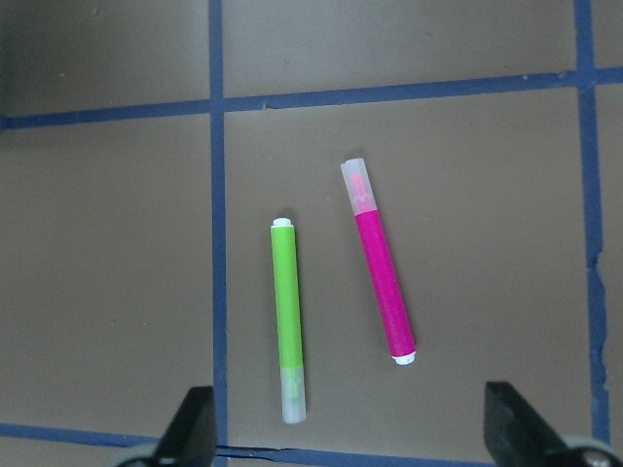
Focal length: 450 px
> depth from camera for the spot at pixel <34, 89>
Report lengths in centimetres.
35.3 centimetres.
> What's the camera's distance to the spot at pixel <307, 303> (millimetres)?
305 millimetres.
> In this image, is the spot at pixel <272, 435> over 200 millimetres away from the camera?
Yes.
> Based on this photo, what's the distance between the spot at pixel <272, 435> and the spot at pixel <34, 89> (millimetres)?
317 millimetres.
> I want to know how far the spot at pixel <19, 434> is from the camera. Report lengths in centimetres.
34.6 centimetres.
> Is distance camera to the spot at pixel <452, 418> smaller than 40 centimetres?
Yes.
